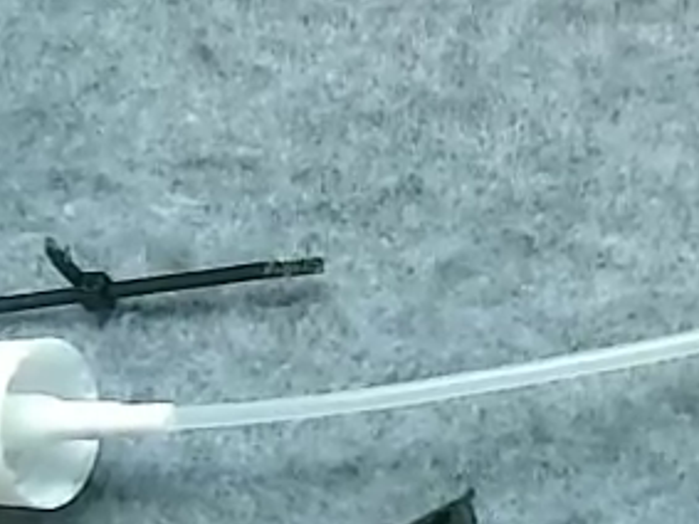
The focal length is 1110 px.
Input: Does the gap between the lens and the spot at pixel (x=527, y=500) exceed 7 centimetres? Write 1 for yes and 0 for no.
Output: 1
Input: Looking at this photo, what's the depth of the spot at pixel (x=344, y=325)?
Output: 16.0 centimetres
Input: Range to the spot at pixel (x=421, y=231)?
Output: 16.1 centimetres
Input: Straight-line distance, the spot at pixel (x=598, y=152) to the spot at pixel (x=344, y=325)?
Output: 4.4 centimetres
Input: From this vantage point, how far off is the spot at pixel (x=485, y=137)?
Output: 16.2 centimetres
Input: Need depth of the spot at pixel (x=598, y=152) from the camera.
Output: 15.7 centimetres
